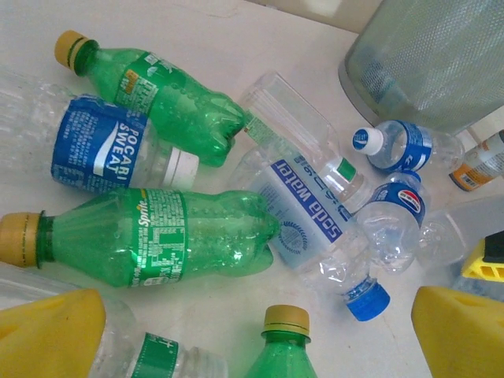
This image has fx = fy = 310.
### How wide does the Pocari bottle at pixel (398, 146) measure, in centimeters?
Something like 6 centimeters.

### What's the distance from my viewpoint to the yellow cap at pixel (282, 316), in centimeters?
I'd estimate 20 centimeters.

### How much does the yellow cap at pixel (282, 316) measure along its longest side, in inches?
1 inch.

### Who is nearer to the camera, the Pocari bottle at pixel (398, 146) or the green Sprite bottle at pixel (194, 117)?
The green Sprite bottle, I think.

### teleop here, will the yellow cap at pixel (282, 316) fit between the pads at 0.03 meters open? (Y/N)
Y

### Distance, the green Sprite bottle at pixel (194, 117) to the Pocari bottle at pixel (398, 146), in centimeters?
The distance is about 24 centimeters.

